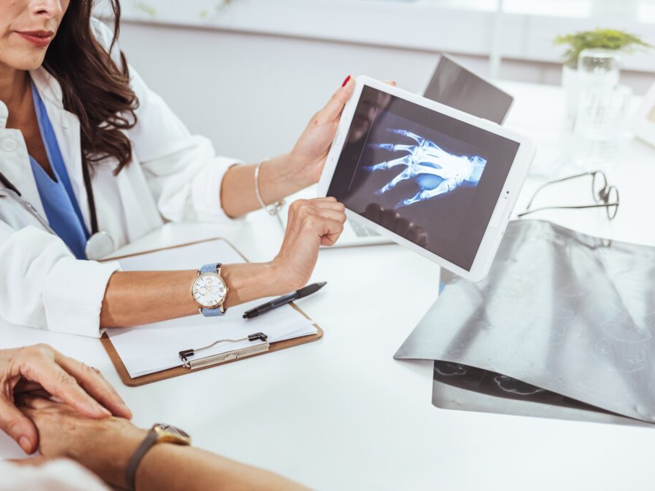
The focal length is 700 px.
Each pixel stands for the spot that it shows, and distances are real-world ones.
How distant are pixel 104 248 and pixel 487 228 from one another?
0.65 meters

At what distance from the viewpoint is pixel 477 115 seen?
128 cm

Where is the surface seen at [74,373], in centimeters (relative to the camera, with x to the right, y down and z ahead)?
(-29, 15, 80)

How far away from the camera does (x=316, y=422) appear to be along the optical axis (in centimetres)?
80

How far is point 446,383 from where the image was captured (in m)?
0.86

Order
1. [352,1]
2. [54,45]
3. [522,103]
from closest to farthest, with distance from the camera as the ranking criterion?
[54,45], [522,103], [352,1]

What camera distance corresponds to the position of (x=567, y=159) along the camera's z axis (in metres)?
1.52

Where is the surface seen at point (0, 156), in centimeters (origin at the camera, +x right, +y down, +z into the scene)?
(-55, -15, 116)

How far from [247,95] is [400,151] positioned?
1770mm

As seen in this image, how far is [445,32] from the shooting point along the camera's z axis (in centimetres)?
228

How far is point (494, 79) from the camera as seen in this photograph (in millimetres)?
2065

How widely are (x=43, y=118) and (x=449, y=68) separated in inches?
29.7

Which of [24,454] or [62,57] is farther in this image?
[62,57]

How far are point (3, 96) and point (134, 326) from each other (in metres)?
0.55

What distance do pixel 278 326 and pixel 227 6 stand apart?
1795 millimetres

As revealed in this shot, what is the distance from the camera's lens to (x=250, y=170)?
1.33 meters

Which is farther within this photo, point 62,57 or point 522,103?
point 522,103

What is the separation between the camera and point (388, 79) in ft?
7.98

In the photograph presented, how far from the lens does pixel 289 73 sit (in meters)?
2.56

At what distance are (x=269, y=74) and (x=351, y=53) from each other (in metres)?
0.33

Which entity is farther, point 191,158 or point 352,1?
point 352,1

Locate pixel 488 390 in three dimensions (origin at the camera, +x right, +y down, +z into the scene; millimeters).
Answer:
(192, 173, 850)

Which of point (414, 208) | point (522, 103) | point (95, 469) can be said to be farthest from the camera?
point (522, 103)
